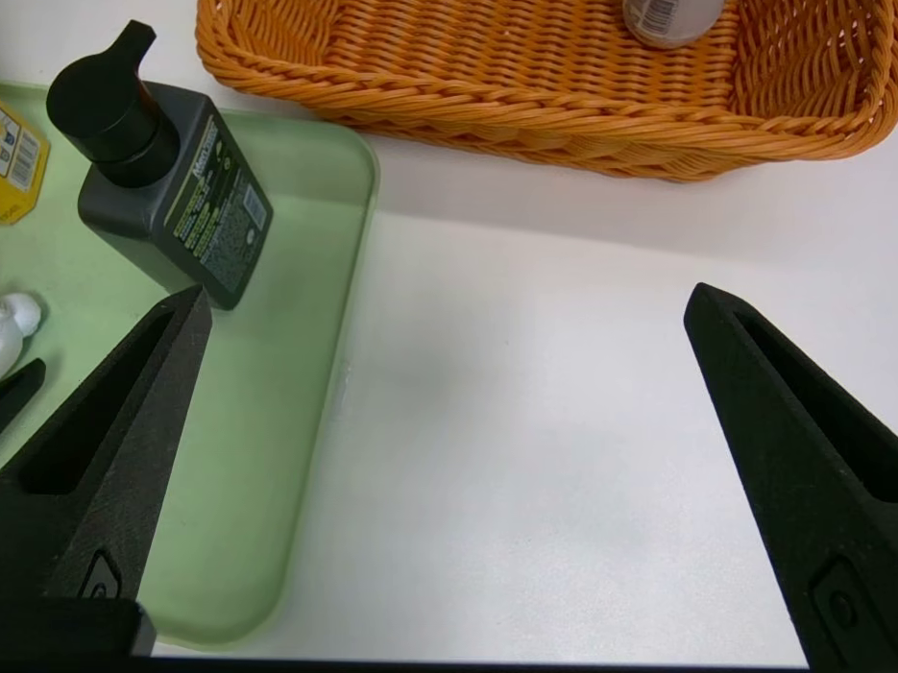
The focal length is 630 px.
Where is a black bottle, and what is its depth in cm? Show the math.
Pixel: (176, 205)
Endpoints: (91, 228), (228, 131)
Apparent size = √((228 − 91)² + (228 − 131)²) = 168 px
Physical size ≈ 6.8 cm
Depth = focal length × physical size ÷ apparent size = 630 × 6.8 ÷ 168 = 25.5 cm
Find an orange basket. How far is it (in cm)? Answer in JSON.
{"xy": [487, 66], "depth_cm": 34.8}
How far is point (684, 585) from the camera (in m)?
0.278
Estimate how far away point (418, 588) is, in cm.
28.5
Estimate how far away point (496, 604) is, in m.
0.281
